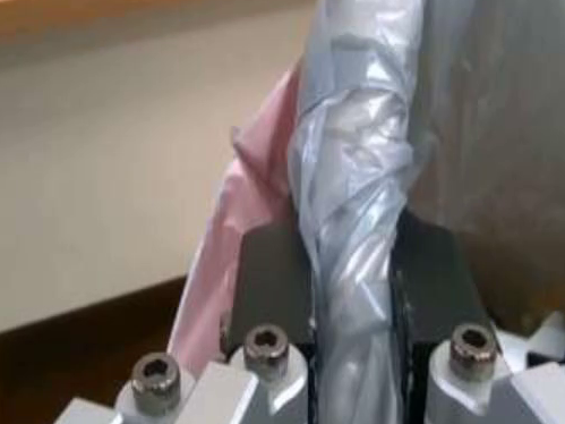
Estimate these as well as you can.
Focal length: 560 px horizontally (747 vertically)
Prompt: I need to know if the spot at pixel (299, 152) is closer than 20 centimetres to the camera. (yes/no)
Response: yes

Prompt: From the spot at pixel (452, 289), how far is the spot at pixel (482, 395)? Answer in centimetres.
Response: ~2.1 centimetres

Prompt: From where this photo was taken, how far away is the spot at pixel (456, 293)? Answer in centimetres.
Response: ~10.4 centimetres

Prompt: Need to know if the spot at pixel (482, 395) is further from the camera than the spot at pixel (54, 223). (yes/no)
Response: no

